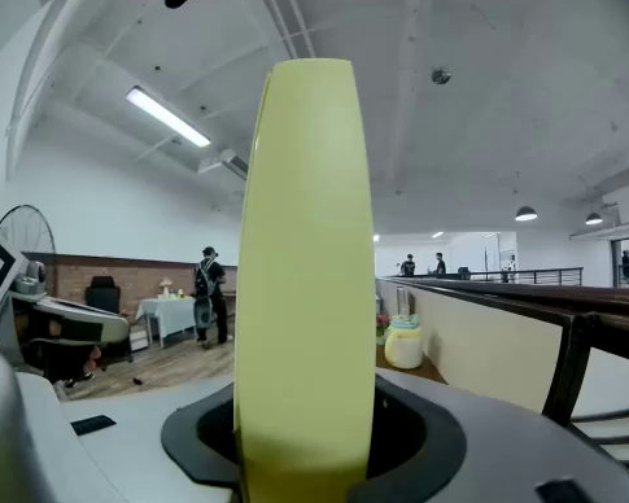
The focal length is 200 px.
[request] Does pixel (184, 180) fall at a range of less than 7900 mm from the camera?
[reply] yep
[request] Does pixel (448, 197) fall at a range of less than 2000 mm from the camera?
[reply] nope
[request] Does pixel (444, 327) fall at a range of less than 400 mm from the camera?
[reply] nope
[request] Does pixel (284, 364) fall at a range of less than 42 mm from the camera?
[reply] nope
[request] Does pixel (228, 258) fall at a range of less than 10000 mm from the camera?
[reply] yep
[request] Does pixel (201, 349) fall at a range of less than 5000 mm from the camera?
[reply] yep
